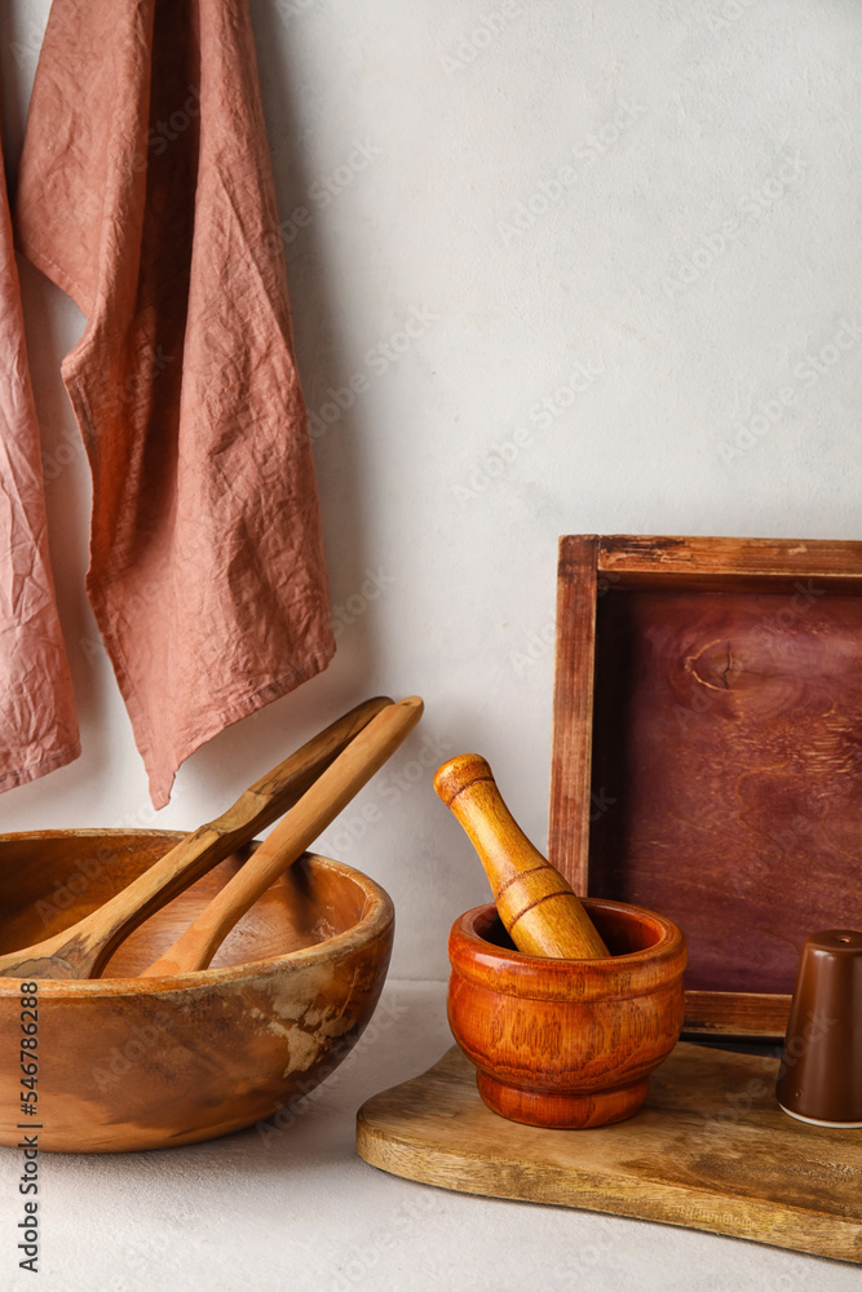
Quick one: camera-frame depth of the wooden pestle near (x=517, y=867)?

About 0.769 m

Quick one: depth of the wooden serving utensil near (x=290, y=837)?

About 0.819 m

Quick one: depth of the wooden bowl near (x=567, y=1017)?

About 0.706 m

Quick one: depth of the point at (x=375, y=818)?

About 0.961 m

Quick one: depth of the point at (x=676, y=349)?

About 0.904 m

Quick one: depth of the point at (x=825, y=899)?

About 0.871 m

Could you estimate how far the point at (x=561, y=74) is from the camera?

About 0.899 m

